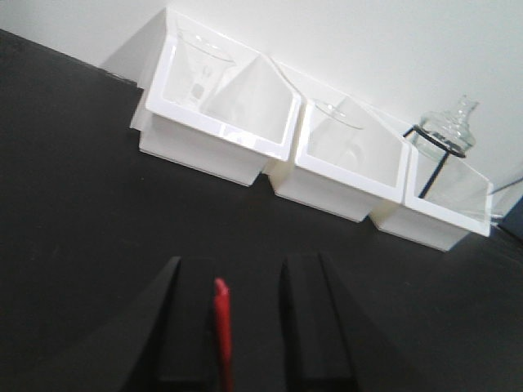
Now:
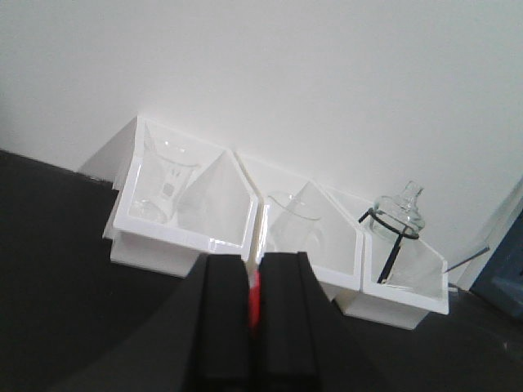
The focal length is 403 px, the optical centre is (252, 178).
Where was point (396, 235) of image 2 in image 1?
[443, 152]
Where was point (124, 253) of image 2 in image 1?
[155, 142]
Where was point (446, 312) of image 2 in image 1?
[487, 234]
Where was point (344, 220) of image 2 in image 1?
[388, 132]
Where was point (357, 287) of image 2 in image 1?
[399, 199]
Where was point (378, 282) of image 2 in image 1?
[420, 197]
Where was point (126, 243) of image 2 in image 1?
[157, 131]
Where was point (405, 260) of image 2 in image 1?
[445, 182]
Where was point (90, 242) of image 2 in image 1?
[116, 131]
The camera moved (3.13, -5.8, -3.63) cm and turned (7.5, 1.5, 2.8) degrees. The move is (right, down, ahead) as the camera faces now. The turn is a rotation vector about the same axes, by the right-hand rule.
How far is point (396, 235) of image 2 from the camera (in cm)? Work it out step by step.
Same point in image 1: (443, 152)
Lens distortion: small
Without the rotation = (443, 152) rotated by (-7.5, -1.5, -2.8) degrees = (430, 196)
Shift in y = 196 - 235 = -39 px
Pixels from centre = 196 - 178 = 18 px
Depth = (focal length × move down - pixels from centre × move ahead) / shift = (403 × (-5.8) - 18 × (-3.63)) / (-39) = (-2337.4 - (-65.34)) / (-39) = -2272.06 / (-39) = 58.3 cm
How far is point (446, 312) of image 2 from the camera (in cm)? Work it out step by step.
Same point in image 1: (487, 234)
Lens distortion: small
Without the rotation = (487, 234) rotated by (-7.5, -1.5, -2.8) degrees = (483, 276)
Shift in x = 483 - 446 = 37 px
Pixels from centre = 483 - 252 = 231 px
Depth = (focal length × move right - pixels from centre × move ahead) / shift = (403 × 3.13 - 231 × (-3.63)) / 37 = (1261.39 - (-838.53)) / 37 = 2099.92 / 37 = 56.8 cm
